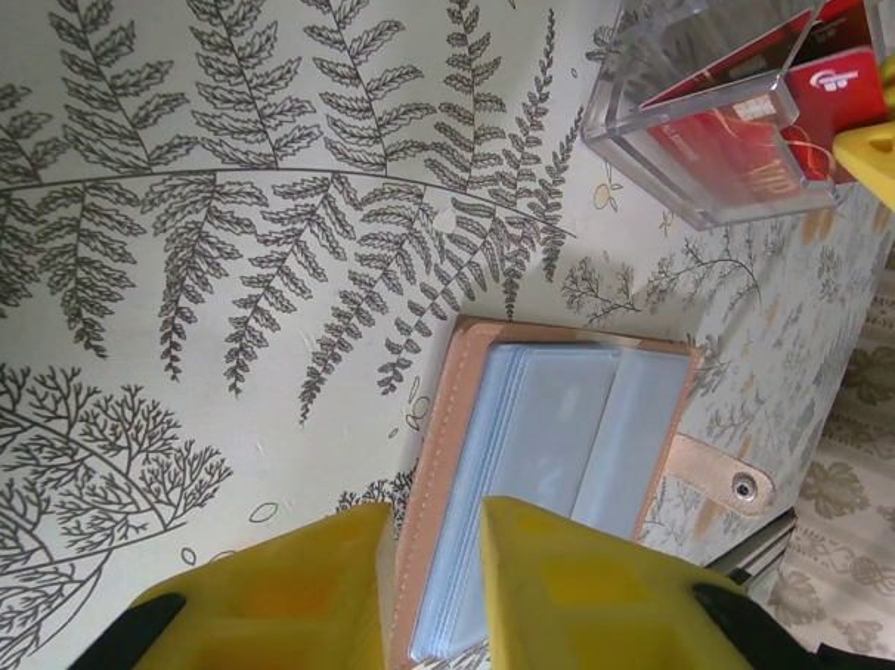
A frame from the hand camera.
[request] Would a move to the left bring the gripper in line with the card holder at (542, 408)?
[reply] no
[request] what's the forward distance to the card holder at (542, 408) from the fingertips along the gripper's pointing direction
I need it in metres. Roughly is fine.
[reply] Along the gripper's pointing direction, the card holder at (542, 408) lies ahead of the fingertips by 0.07 meters.
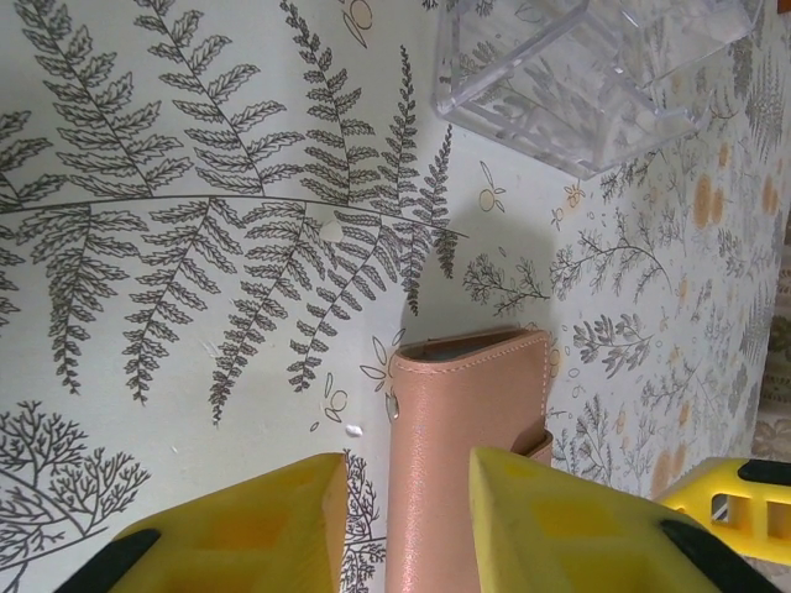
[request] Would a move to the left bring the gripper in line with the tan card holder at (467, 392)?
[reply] no
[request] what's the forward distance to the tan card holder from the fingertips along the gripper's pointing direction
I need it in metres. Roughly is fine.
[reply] Along the gripper's pointing direction, the tan card holder lies ahead of the fingertips by 0.05 meters.
